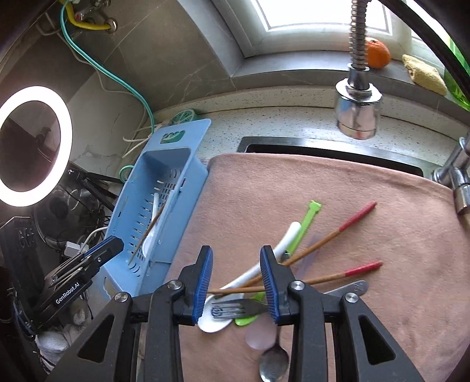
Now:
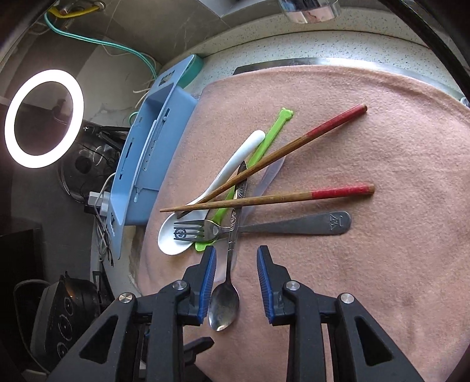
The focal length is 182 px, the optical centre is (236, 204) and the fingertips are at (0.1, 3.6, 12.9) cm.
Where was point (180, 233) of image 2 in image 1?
[216, 311]
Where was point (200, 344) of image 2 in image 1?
out of view
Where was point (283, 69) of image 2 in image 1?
[307, 159]
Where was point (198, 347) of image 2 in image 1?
out of view
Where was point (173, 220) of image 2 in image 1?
[211, 301]
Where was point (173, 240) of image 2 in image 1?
[212, 319]
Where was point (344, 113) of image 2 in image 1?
[362, 211]
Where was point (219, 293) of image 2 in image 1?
[270, 356]
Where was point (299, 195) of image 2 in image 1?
[336, 276]
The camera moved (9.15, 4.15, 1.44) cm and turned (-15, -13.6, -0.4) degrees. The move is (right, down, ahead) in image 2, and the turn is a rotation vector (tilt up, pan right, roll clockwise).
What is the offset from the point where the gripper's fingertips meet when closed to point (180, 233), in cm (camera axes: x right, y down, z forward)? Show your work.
Match in image 1: (216, 311)
Lens distortion: noticeable, but triangulation still works here
With the camera's turn undone = (216, 311) rotated by (15, 13.6, 0.4) degrees = (259, 254)
Shift in x = 259 - 180 = 79 px
Pixels from centre = 259 - 236 = 23 px
Depth = (focal length × move right - pixels from centre × move ahead) / shift = (182 × 9.15 - 23 × 1.44) / 79 = (1665.3 - 33.12) / 79 = 1632.18 / 79 = 20.7 cm
Right of the camera ≈ -6.7 cm
Down from the camera ≈ 3.5 cm
From the fingertips = (right, down, depth) - fingertips = (-6.7, 3.5, 20.7) - (0.1, 3.6, 12.9) = (-6.8, -0.1, 7.8) cm
Is that point where the fingertips would close? no
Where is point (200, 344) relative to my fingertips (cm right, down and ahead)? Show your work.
Match in image 1: out of view, so can't triangulate
Depth ≈ 11.7 cm
Right of the camera ≈ -3.0 cm
Down from the camera ≈ 11.7 cm
From the fingertips = (right, down, depth) - fingertips = (-3.0, 11.7, 11.7) - (0.1, 3.6, 12.9) = (-3.1, 8.1, -1.2) cm
Is that point where the fingertips would close? no
